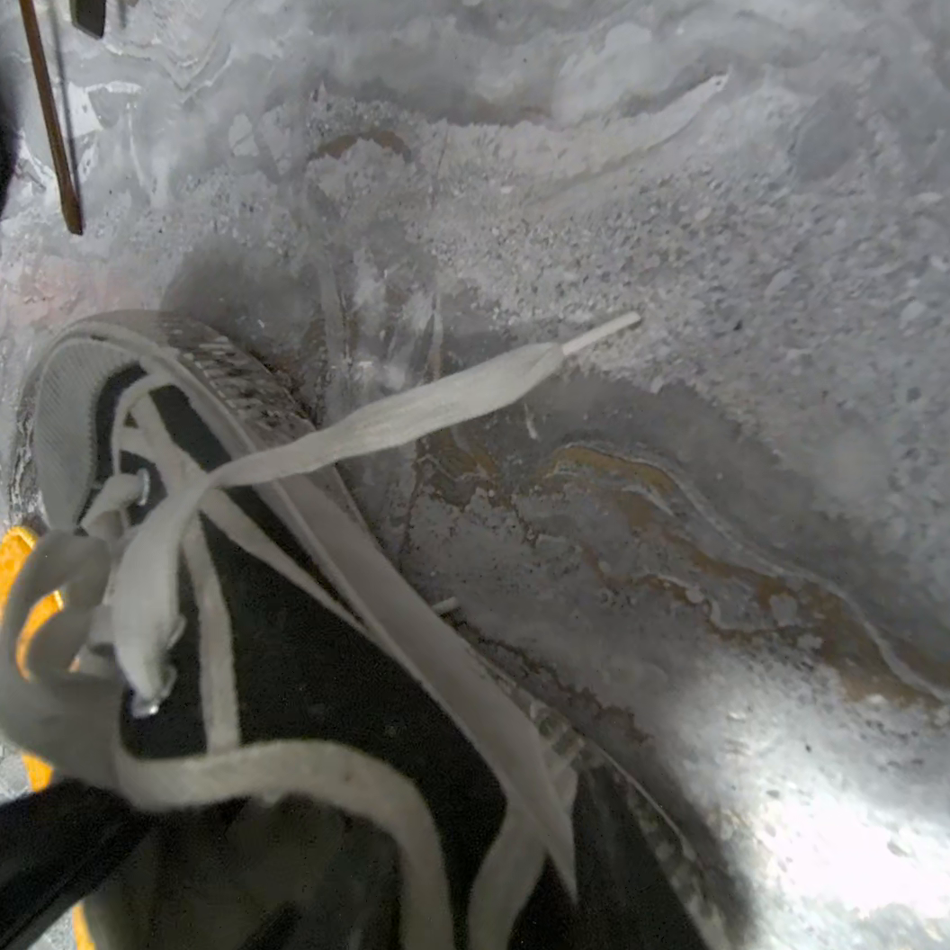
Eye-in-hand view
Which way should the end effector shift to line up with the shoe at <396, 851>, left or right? Left.
